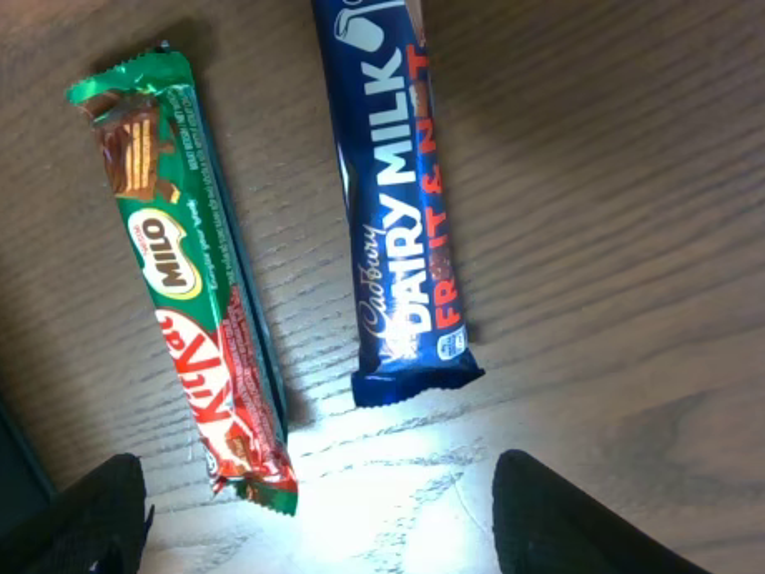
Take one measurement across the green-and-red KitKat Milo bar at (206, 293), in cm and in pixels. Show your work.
Physical span ≈ 14.1 cm
Edges: (121, 64), (288, 513)
Span in the image = √((288 − 121)² + (513 − 64)²) = 479 px
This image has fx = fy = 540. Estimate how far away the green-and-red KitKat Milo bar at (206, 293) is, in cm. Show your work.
Distance from the camera = focal length × physical span / span in the image = 540 × 14.1 / 479 = 15.9 cm
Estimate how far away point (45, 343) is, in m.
0.193
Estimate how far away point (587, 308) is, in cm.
16.2
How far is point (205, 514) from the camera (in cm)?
20.4
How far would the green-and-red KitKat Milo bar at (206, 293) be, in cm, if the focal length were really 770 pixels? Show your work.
Distance from the camera = focal length × physical span / span in the image = 770 × 14.1 / 479 = 22.7 cm
